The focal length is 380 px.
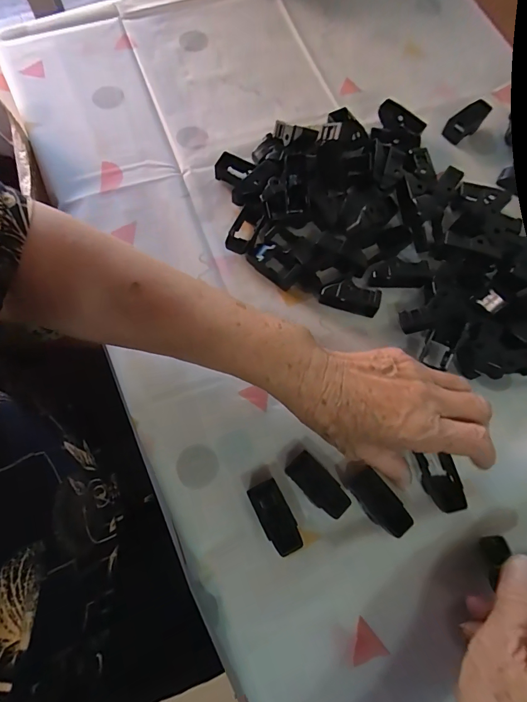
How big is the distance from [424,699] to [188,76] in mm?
584

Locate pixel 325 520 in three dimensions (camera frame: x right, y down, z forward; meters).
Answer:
(0.046, 0.129, 0.288)

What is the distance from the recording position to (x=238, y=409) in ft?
1.009

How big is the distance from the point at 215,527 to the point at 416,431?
16.2 cm

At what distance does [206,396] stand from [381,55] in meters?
0.415

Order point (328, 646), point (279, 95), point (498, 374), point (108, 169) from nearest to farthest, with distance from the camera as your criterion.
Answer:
point (328, 646) < point (498, 374) < point (108, 169) < point (279, 95)

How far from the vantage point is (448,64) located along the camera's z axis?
42.0cm

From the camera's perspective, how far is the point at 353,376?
0.255 meters

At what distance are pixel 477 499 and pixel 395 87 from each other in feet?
1.353

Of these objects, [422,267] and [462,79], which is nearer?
[422,267]

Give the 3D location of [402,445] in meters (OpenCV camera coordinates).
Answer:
(0.089, 0.061, 0.244)

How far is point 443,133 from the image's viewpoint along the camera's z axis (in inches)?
15.64

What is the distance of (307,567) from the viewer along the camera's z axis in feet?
0.901

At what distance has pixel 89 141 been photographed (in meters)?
0.379

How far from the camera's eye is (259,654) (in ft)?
0.840

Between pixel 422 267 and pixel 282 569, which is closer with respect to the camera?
pixel 282 569

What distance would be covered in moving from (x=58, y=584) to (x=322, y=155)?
0.425 meters

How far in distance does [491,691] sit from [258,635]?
0.138 meters

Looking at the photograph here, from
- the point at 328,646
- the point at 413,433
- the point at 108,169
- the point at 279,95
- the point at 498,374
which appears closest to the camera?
the point at 413,433

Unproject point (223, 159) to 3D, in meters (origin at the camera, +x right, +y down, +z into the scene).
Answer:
(-0.038, -0.180, 0.360)

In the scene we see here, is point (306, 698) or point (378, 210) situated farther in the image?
point (378, 210)

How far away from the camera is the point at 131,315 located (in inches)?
9.46

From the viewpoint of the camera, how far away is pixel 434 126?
397 mm
